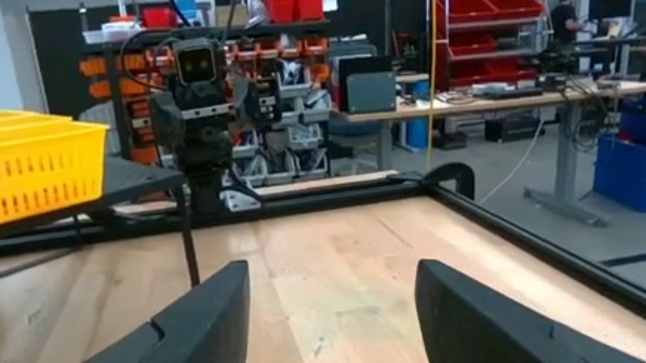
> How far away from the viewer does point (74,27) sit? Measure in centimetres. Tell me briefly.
In camera coordinates, point (74,27) has a depth of 409.7 centimetres.
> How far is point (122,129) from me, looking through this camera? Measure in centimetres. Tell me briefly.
The camera is separated from point (122,129) by 259.2 centimetres.
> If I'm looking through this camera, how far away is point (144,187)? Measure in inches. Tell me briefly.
Relative to the camera, point (144,187) sits at a depth of 16.0 inches.
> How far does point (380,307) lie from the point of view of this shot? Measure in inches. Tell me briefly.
The camera is separated from point (380,307) by 18.6 inches.
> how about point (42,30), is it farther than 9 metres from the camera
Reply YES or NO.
NO
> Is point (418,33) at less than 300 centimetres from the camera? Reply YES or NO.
NO
